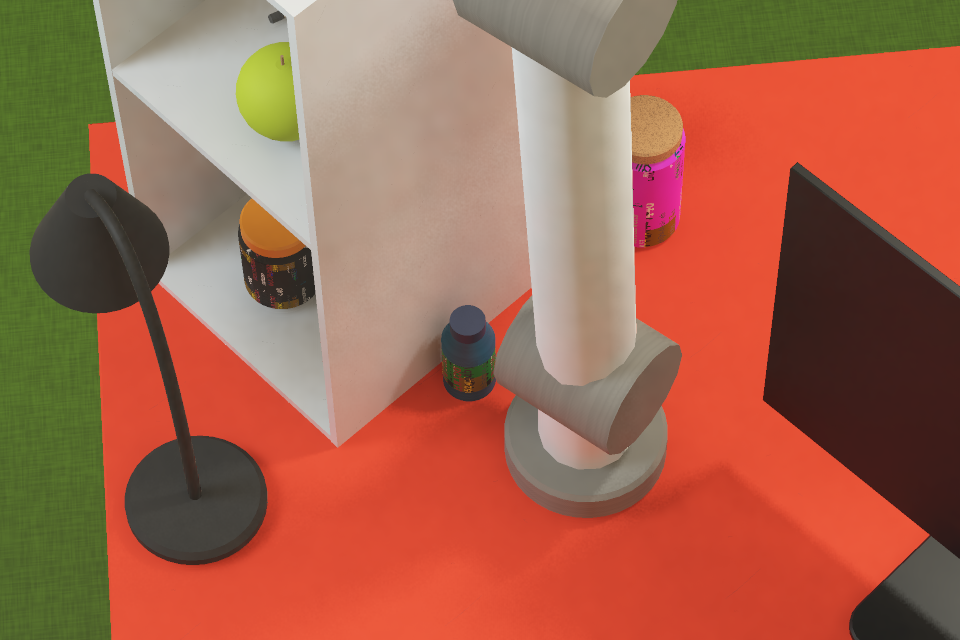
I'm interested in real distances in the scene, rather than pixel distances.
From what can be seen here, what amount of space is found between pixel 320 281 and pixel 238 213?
1.160 feet

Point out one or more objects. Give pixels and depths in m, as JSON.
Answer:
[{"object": "jar", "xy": [273, 260], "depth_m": 2.715}]

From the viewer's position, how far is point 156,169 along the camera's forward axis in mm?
2705

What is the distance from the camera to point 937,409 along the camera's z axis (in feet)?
7.973

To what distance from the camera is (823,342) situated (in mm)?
2498

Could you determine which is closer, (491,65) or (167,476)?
(491,65)

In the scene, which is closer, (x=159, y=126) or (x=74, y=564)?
(x=159, y=126)

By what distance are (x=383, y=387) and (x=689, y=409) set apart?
10.25 inches

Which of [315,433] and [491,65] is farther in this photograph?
[315,433]

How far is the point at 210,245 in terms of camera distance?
9.244ft

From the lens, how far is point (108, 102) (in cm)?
386.3

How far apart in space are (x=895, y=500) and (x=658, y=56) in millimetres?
1393

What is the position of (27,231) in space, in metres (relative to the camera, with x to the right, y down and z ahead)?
(-0.528, -0.103, 3.766)

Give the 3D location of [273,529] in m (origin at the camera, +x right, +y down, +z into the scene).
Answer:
(-0.171, 0.174, 2.676)

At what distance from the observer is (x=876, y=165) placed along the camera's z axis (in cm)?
286.3

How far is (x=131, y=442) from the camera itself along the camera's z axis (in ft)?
8.931

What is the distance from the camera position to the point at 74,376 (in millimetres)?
3660

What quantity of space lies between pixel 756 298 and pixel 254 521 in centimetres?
48.1
